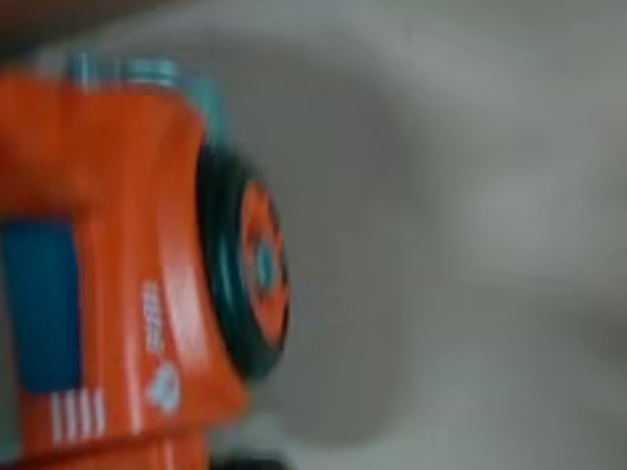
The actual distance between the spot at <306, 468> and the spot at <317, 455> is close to 0.3 centimeters.
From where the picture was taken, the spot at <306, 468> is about 14.5 centimeters away.
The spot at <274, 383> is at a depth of 14.3 centimeters.
